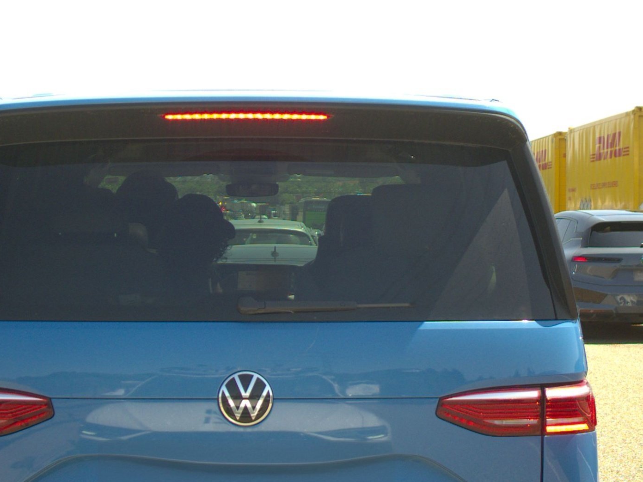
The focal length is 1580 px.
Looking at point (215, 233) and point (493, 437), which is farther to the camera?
point (215, 233)

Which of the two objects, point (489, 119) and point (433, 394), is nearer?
point (433, 394)

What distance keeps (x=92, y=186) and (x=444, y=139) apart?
86cm

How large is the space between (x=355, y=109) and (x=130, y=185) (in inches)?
34.4

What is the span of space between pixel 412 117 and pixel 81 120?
0.83 meters

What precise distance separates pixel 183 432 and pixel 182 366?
160 millimetres

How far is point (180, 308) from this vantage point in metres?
3.90

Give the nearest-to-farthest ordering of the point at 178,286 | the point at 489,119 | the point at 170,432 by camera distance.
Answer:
the point at 170,432 → the point at 178,286 → the point at 489,119

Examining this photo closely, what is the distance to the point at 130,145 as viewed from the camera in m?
3.87

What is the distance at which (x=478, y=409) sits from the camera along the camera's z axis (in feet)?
12.4

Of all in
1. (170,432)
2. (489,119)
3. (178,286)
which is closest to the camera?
(170,432)

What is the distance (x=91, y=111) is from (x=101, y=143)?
0.13 m

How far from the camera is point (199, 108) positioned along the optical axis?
4.40m

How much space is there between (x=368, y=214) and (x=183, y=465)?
75 cm

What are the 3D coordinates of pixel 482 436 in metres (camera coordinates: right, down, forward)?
(0.39, 0.48, 3.88)

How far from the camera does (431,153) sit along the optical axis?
385 centimetres

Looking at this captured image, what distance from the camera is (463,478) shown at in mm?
3767

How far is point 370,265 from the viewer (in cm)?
391

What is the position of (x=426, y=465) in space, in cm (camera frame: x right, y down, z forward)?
(25, 53, 375)

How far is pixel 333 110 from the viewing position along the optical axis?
4.26 m

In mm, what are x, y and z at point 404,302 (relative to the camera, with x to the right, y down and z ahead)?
(206, 152, 3937)

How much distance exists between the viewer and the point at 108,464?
3738mm
